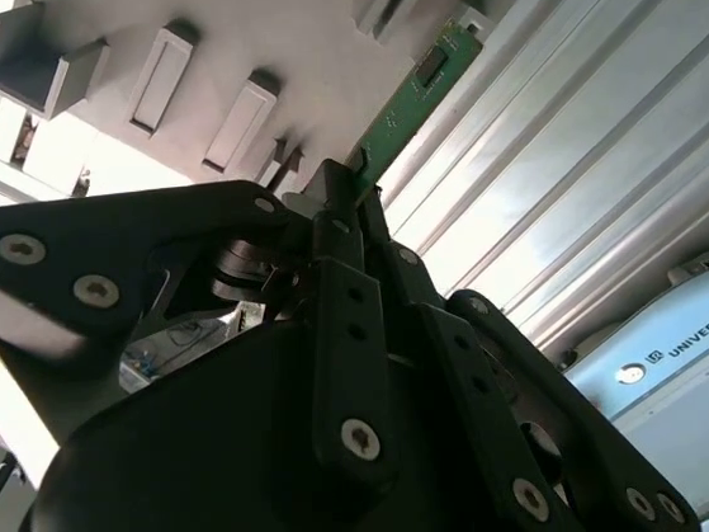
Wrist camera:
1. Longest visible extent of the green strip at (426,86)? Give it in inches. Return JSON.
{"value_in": 2.0}
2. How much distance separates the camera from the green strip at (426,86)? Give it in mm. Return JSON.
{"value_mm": 144}
